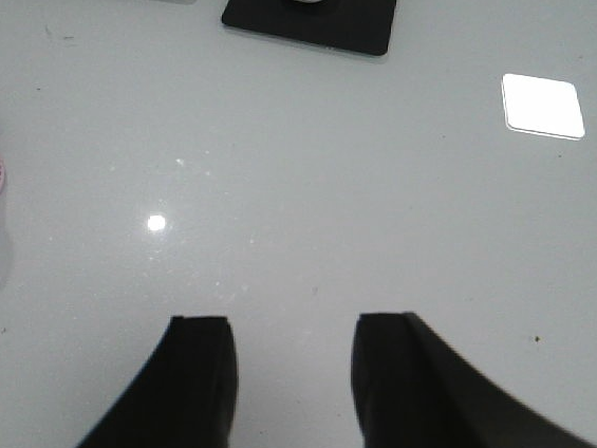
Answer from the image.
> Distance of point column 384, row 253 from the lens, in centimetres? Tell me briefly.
38.1 cm from the camera.
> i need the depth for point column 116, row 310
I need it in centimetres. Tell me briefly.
33.9 cm.
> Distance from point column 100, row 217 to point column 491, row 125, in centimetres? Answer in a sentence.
That's roughly 33.4 cm.
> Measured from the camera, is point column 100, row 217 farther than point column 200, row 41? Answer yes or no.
no
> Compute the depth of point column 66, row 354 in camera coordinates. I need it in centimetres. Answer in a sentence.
I'd estimate 32.1 cm.
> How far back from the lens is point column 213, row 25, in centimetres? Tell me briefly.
50.0 cm or so.
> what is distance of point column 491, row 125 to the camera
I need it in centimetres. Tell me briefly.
Approximately 46.1 cm.
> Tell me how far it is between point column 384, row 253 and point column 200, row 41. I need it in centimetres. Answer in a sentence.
It comes to 26.9 cm.
